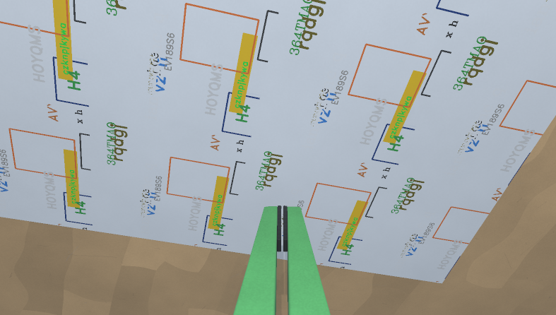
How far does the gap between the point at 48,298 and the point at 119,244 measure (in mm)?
77

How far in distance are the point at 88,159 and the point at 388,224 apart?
0.556ft

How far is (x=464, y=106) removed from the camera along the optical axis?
0.20m

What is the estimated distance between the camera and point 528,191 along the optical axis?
23.3 cm

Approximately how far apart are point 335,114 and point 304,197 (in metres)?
0.05

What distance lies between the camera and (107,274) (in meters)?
0.27

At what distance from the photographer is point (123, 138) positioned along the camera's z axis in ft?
0.69

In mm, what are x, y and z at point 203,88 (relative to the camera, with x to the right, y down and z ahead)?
(-35, -32, 196)

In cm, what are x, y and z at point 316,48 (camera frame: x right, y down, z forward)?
(1.7, -4.8, 18.6)

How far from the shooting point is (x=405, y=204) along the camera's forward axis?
9.33 inches

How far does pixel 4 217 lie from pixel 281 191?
0.16m

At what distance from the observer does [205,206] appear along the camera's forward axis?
23.7cm

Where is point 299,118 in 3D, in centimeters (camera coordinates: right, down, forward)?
(1.1, -1.9, 20.5)

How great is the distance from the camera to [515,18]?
0.18 m

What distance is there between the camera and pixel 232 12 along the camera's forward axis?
0.18m

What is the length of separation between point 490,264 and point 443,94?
0.13 m

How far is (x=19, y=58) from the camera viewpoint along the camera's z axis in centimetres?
18.7
